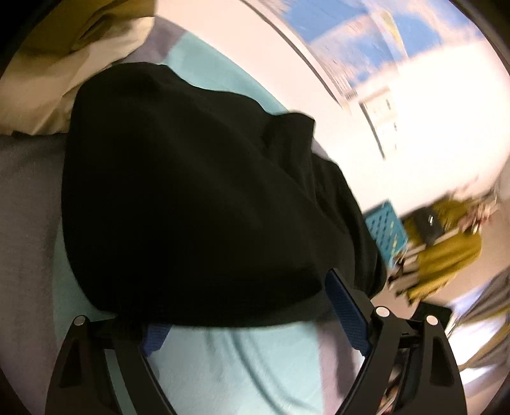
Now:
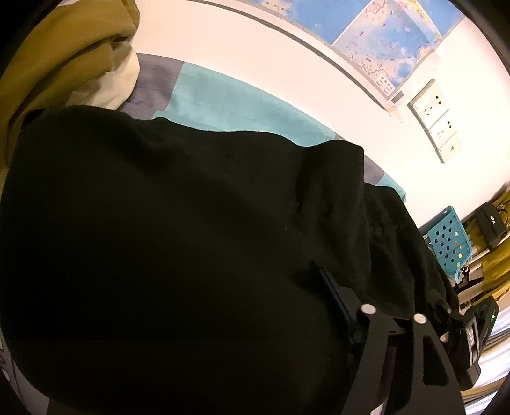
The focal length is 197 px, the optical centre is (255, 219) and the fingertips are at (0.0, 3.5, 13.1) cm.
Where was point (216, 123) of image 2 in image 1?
[201, 83]
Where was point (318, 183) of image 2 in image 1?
[281, 134]
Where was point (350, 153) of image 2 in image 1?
[304, 121]
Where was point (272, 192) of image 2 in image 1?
[247, 131]
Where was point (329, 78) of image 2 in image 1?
[297, 69]
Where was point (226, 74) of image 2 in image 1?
[216, 49]
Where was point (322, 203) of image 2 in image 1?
[283, 149]
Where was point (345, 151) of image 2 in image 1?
[300, 119]
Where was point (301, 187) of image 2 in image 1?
[267, 137]
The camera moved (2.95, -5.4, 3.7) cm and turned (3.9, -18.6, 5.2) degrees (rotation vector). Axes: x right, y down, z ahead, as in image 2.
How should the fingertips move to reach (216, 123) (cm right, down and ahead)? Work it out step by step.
Match in image 1: (201, 83)
Lens distortion: too large to triangulate
Depth by eye ~ 23.7 cm
Right of the camera ~ -5.1 cm
Down from the camera ~ -12.8 cm
Offset = (right, down, depth) - fingertips = (-5.1, -12.8, 23.7) - (0.0, 3.5, 13.1) = (-5.1, -16.3, 10.6) cm
Is that point where the fingertips would close? no
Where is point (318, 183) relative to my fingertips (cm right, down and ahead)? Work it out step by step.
Match in image 1: (281, 134)
Lens distortion: too large to triangulate
Depth by eye ~ 14.7 cm
Right of the camera ~ 5.0 cm
Down from the camera ~ -2.8 cm
Offset = (right, down, depth) - fingertips = (5.0, -2.8, 14.7) - (0.0, 3.5, 13.1) = (5.0, -6.3, 1.6) cm
Is that point where the fingertips would close? no
